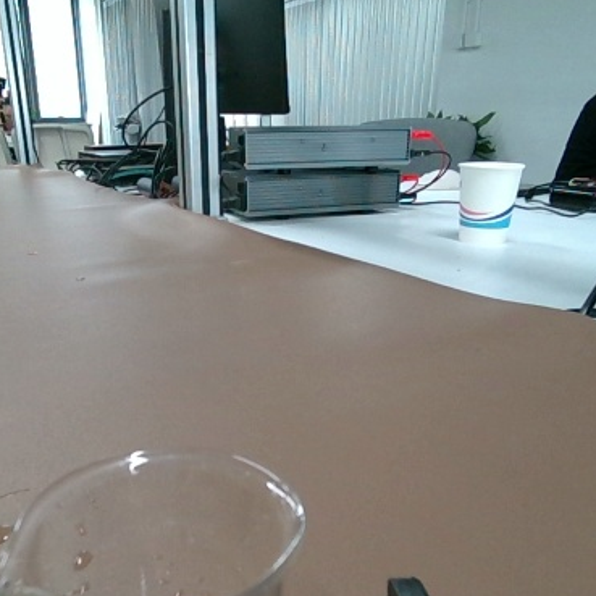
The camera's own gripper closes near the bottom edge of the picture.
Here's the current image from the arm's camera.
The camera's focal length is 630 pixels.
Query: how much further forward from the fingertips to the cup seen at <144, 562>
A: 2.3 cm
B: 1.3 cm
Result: B: 1.3 cm
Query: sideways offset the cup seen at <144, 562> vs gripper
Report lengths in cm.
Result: 1.8 cm left
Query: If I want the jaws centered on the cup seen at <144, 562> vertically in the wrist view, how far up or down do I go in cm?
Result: 0.1 cm up
